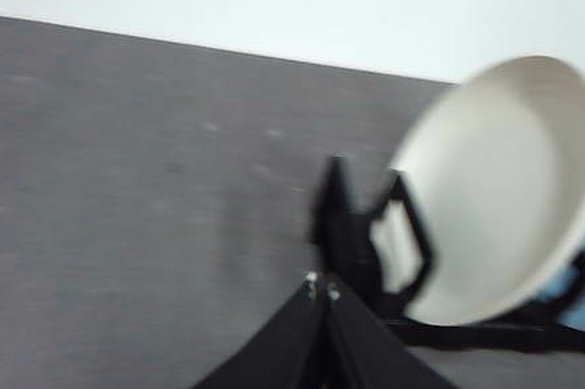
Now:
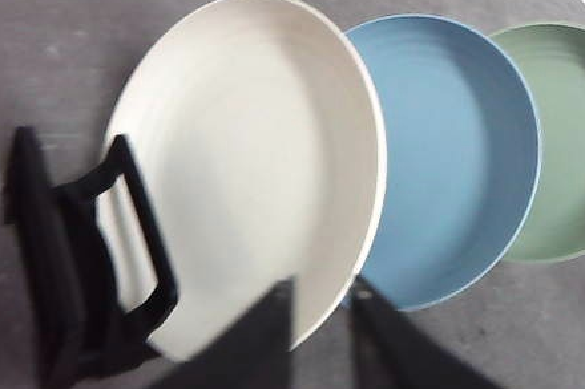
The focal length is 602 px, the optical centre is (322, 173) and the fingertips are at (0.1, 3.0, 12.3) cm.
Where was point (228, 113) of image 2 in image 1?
[485, 154]
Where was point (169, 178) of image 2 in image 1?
[437, 201]
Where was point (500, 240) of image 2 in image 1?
out of view
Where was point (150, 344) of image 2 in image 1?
[406, 316]
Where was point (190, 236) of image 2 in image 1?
[446, 247]
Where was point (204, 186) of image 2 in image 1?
[461, 211]
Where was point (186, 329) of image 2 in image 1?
[437, 314]
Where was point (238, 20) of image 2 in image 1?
[503, 82]
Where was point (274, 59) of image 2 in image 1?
[527, 111]
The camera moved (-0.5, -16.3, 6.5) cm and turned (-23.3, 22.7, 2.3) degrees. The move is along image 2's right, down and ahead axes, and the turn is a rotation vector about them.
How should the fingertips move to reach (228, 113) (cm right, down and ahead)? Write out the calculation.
In image 1: (485, 154)
Lens distortion: small
Without the rotation = (485, 154) rotated by (23.3, -22.7, -2.3) degrees = (237, -110)
Parallax in y = -110 − 113 = -223 px
Pixels from centre = -110 − 173 = -283 px
Depth = (focal length × move down − pixels from centre × move ahead) / parallax = (602 × (-16.3) − (-283) × 6.5) / (-223) = (-9812.6 − (-1839.5)) / (-223) = -7973.1 / (-223) = 35.8 cm
Right of the camera = (x − centre x) × depth / focal length = (228 − 322) × 35.8 / 602 = -5.6 cm
Down from the camera = (y − centre y) × depth / focal length = (113 − 173) × 35.8 / 602 = -3.6 cm
Offset = (right, down, depth) − fingertips = (-5.6, -3.6, 35.8) − (0.1, 3.0, 12.3) = (-5.7, -6.6, 23.5) cm
Between the fingers? no
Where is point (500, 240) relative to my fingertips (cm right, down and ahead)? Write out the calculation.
In image 1: out of view, so can't triangulate
Depth by eye ≈ 35.0 cm
Right of the camera = (x − centre x) × depth / focal length = (500 − 322) × 35.0 / 602 = 10.3 cm
Down from the camera = (y − centre y) × depth / focal length = (240 − 173) × 35.0 / 602 = 3.9 cm
Offset = (right, down, depth) − fingertips = (10.3, 3.9, 35.0) − (0.1, 3.0, 12.3) = (10.2, 0.9, 22.7) cm
Between the fingers? no
